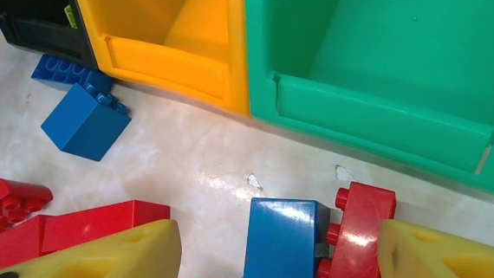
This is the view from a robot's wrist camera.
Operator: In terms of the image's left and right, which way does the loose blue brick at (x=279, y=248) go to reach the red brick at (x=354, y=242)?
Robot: right
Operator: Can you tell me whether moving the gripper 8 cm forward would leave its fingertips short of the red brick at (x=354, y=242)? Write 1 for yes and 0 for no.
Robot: 0
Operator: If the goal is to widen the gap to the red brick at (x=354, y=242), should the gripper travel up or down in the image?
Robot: up
